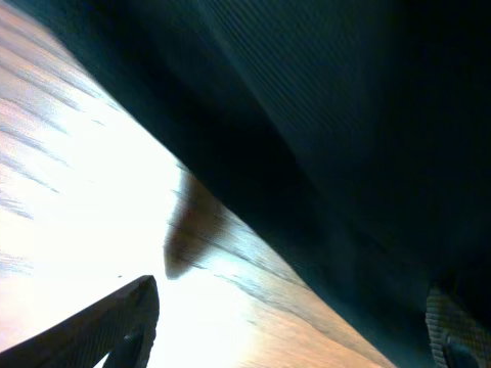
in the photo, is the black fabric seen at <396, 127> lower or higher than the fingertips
Higher
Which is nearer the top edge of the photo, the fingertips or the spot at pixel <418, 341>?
The fingertips
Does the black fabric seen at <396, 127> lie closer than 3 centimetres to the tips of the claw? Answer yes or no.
No
